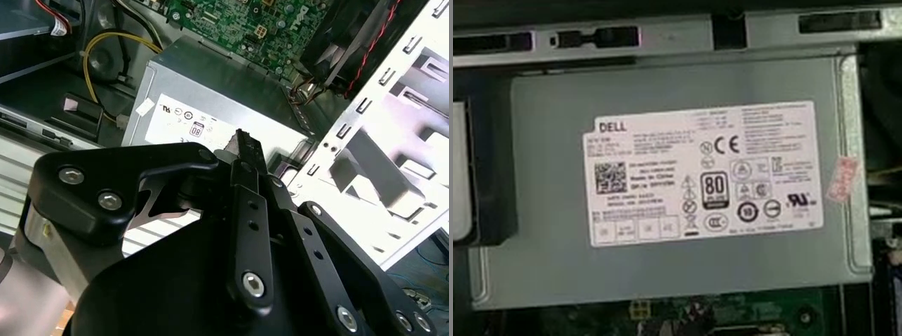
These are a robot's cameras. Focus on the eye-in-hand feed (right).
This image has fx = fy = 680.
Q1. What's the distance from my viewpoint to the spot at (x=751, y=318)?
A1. 38.0 centimetres.

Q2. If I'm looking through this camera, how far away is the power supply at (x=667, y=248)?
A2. 22.8 centimetres.

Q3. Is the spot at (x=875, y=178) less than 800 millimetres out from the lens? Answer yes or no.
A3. Yes.

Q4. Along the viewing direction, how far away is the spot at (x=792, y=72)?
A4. 22.5 centimetres.

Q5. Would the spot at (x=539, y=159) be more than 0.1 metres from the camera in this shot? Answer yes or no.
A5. Yes.

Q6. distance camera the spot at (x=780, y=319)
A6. 38.1 centimetres.

